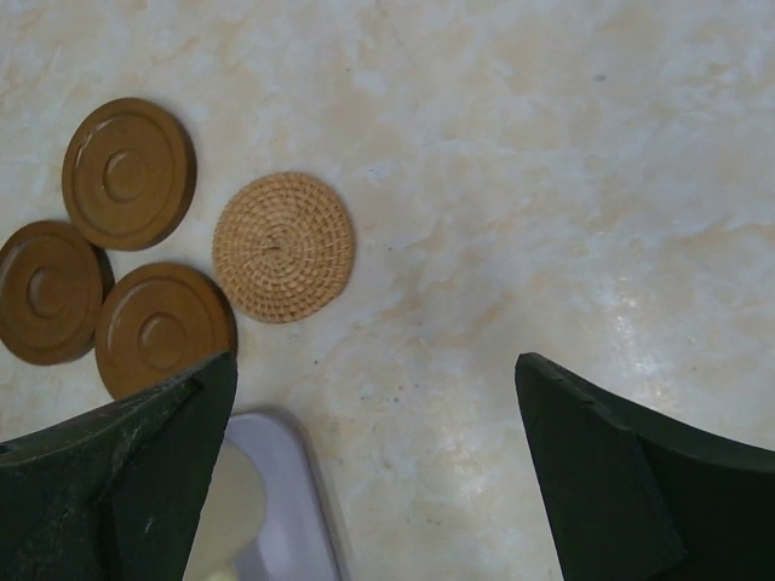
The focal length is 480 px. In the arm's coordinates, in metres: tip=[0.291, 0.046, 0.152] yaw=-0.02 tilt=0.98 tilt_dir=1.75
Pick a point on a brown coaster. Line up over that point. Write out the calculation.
Brown coaster: at (130, 162)
Where the gripper would land: (445, 347)
Offset right in the image ≈ -0.223 m
Offset up in the image ≈ 0.129 m
Image right, in the arm's axes = (cos(yaw), sin(yaw)) = (cos(-0.02), sin(-0.02)) = (1.000, -0.020)
Image up, in the arm's axes = (-sin(yaw), cos(yaw)) = (0.020, 1.000)
Move = offset right × image right + offset up × image up = -0.223 × (1.000, -0.020) + 0.129 × (0.020, 1.000) = (-0.220, 0.133) m
New position = tip + move = (0.291, 0.046) + (-0.220, 0.133) = (0.071, 0.179) m
Length of the move = √((-0.220)² + 0.133²) = 0.257 m
Lined up before the move (within 0.02 m)? 0.257 ≥ 0.02, so no
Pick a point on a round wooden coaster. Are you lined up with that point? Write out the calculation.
Round wooden coaster: at (55, 275)
Where the gripper would land: (445, 347)
Offset right in the image ≈ -0.289 m
Offset up in the image ≈ 0.049 m
Image right, in the arm's axes = (cos(yaw), sin(yaw)) = (cos(-0.02), sin(-0.02)) = (1.000, -0.020)
Image up, in the arm's axes = (-sin(yaw), cos(yaw)) = (0.020, 1.000)
Move = offset right × image right + offset up × image up = -0.289 × (1.000, -0.020) + 0.049 × (0.020, 1.000) = (-0.288, 0.055) m
New position = tip + move = (0.291, 0.046) + (-0.288, 0.055) = (0.003, 0.101) m
Length of the move = √((-0.288)² + 0.055²) = 0.293 m
Lined up (within 0.02 m)? 0.293 ≥ 0.02, so no
